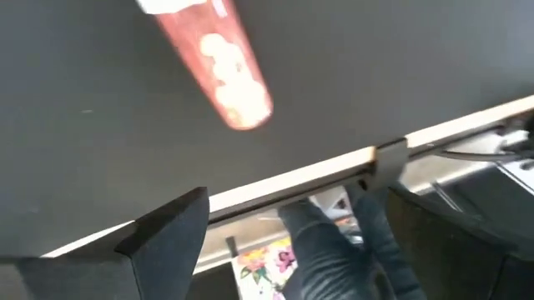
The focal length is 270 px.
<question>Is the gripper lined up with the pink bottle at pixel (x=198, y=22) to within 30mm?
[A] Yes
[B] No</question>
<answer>[B] No</answer>
